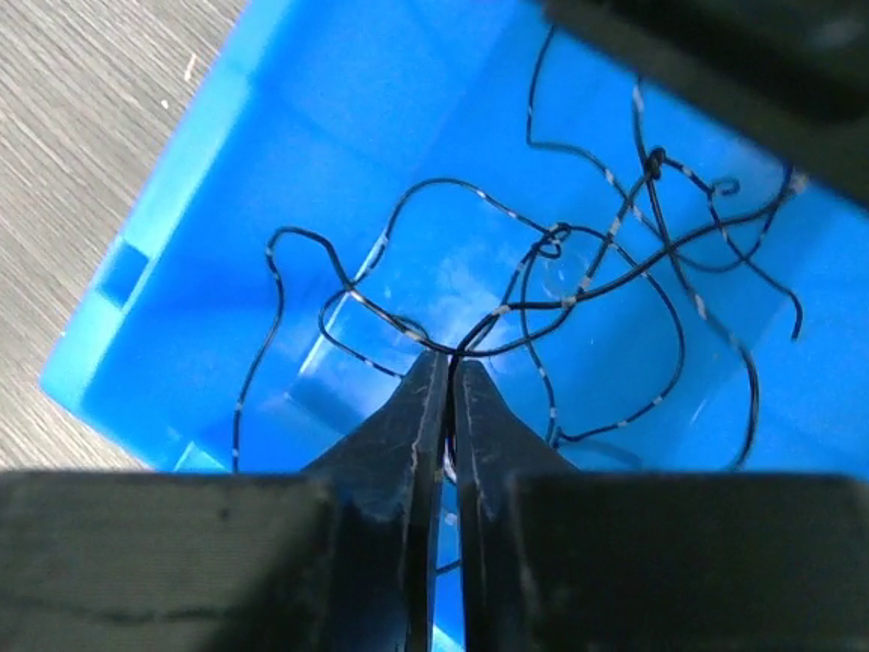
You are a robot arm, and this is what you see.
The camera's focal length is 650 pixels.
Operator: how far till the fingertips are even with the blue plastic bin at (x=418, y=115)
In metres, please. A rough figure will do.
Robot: 0.10 metres
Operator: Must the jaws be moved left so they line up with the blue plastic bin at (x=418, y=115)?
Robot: yes
